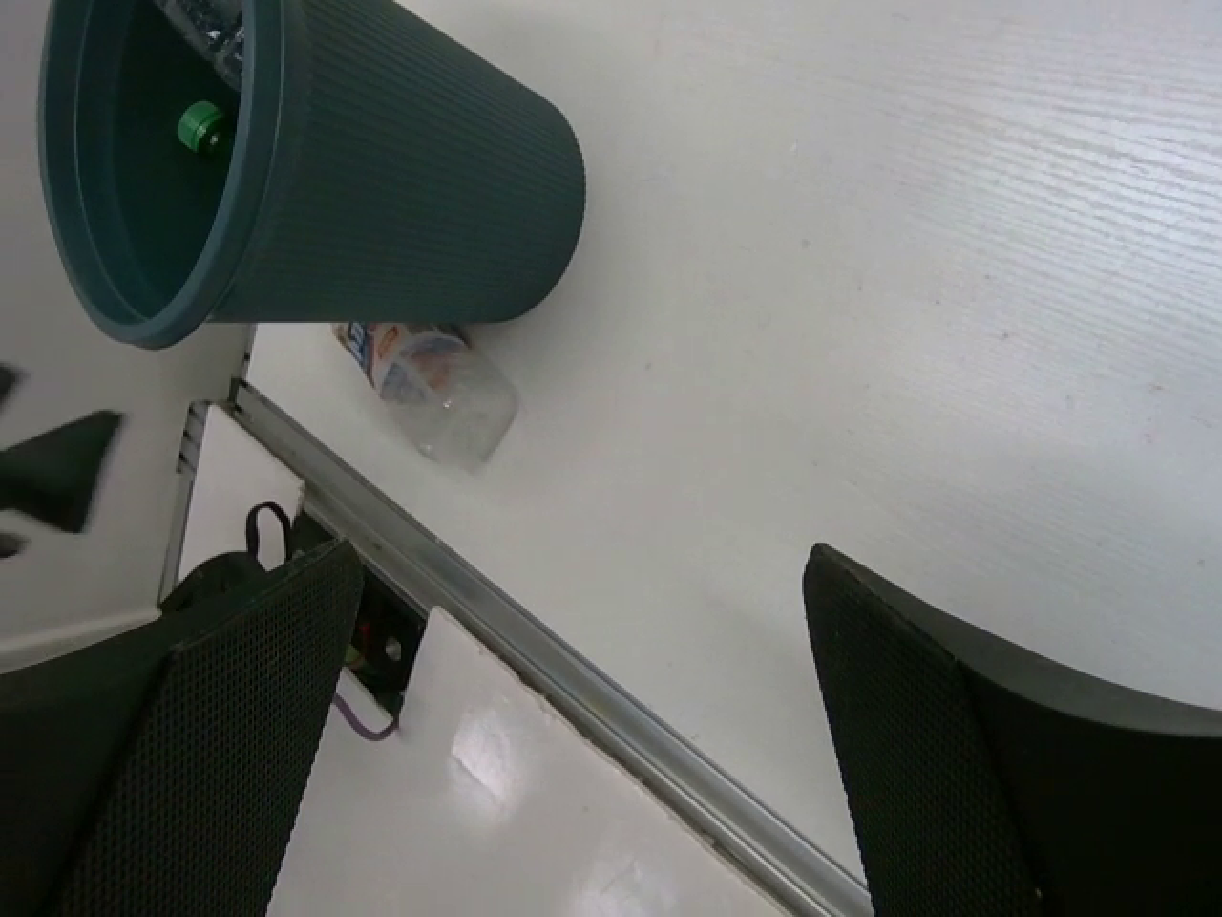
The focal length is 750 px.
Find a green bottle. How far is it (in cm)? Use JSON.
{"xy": [205, 132], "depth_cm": 43.3}
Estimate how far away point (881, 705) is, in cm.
10.7
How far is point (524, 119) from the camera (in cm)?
44.2
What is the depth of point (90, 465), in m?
0.448
